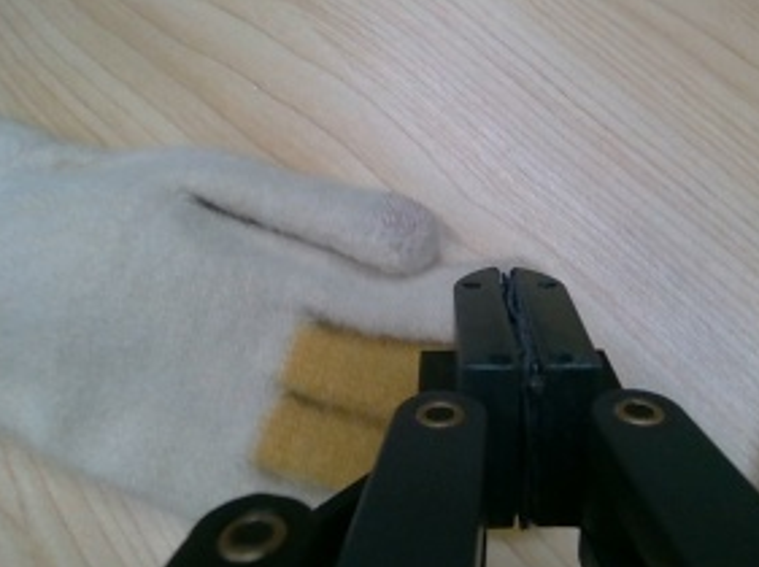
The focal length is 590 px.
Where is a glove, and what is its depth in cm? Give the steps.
Location: (112, 279)
Opposite edges: (107, 480), (187, 149)
Apparent size = √((187 − 107)² + (480 − 149)²) = 341 px
Real size ≈ 8.2 cm
Distance = focal length × real size / apparent size = 590 × 8.2 / 341 = 14.2 cm
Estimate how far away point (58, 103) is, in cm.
17.6
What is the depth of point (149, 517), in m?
0.137
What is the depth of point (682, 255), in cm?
15.5
